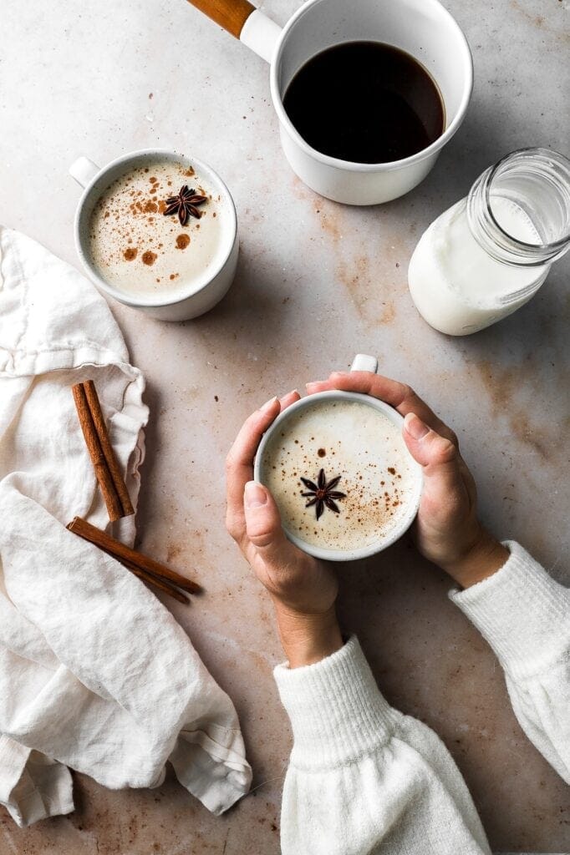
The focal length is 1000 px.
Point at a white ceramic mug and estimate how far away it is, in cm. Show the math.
Location: (394, 418)
Edge pixels: (354, 358), (361, 557)
Apparent span = √((361 - 354)² + (557 - 358)²) = 199 px
Real span ≈ 10.2 cm
Distance from the camera = focal length × real span / apparent span = 1000 × 10.2 / 199 = 51.3 cm
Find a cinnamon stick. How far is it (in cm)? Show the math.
Location: (130, 554)
Edge pixels: (68, 523), (201, 590)
Apparent span = √((201 - 68)² + (590 - 523)²) = 149 px
Real span ≈ 8.7 cm
Distance from the camera = focal length × real span / apparent span = 1000 × 8.7 / 149 = 58.4 cm
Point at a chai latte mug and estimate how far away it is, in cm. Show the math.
Location: (341, 472)
Edge pixels: (322, 393), (361, 558)
Apparent span = √((361 - 322)² + (558 - 393)²) = 170 px
Real span ≈ 8.8 cm
Distance from the camera = focal length × real span / apparent span = 1000 × 8.8 / 170 = 51.8 cm
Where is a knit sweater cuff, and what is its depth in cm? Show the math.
Location: (333, 708)
Edge pixels: (328, 656), (341, 762)
Apparent span = √((341 - 328)² + (762 - 656)²) = 107 px
Real span ≈ 6.0 cm
Distance from the camera = focal length × real span / apparent span = 1000 × 6.0 / 107 = 56.1 cm
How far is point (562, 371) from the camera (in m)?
0.603
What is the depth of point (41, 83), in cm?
61.7
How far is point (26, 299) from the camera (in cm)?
59.5
